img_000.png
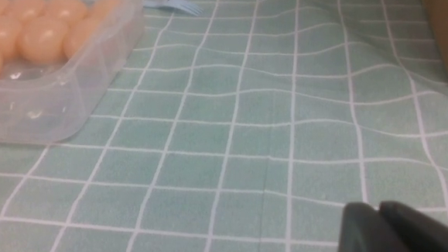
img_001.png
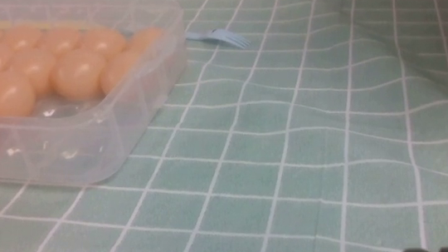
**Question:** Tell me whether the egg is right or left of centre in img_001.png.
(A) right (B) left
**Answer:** (B) left

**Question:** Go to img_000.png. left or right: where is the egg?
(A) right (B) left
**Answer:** (B) left

